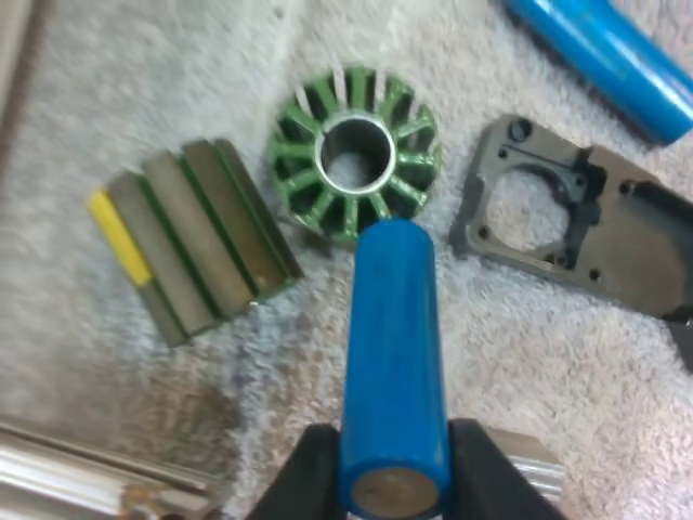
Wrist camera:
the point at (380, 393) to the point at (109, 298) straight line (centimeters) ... 11.6
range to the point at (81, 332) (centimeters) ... 17.7
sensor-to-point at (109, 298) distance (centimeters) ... 17.7
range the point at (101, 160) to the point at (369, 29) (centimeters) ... 8.0
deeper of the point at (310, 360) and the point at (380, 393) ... point at (310, 360)
